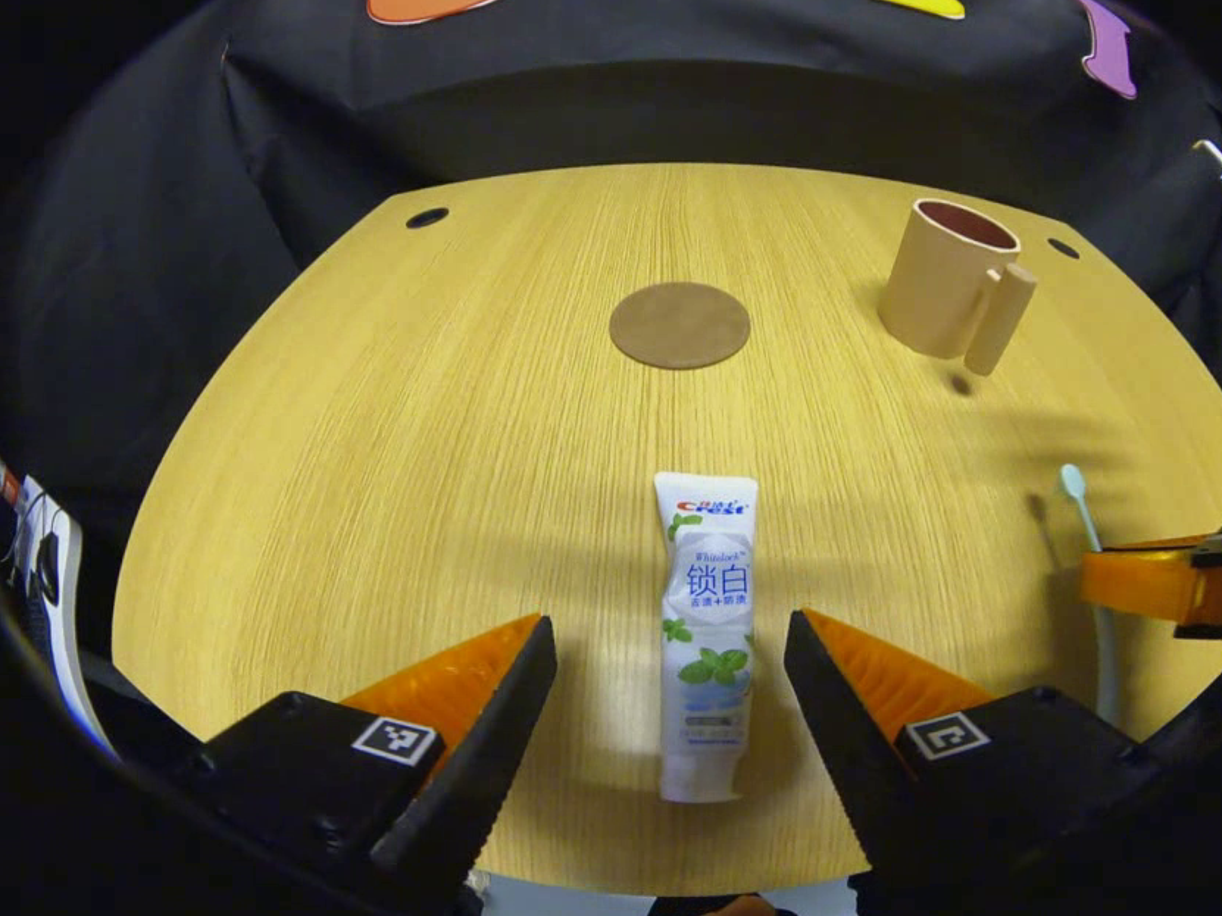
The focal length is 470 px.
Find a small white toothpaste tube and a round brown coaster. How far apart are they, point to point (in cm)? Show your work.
Small white toothpaste tube: pixel (709, 503), depth ≈ 18.6 cm
Round brown coaster: pixel (683, 322), depth ≈ 25.8 cm
Offset across the image ≈ 10.4 cm
Depth offset = 25.8 - 18.6 = 7.2 cm
Distance = √(offset across the image² + depth offset²) = √(10.4² + 7.2²) = 12.6 cm
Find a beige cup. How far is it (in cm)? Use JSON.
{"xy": [956, 293], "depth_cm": 20.3}
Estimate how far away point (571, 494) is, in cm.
19.8
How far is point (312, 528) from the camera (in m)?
0.18
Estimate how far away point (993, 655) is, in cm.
15.0
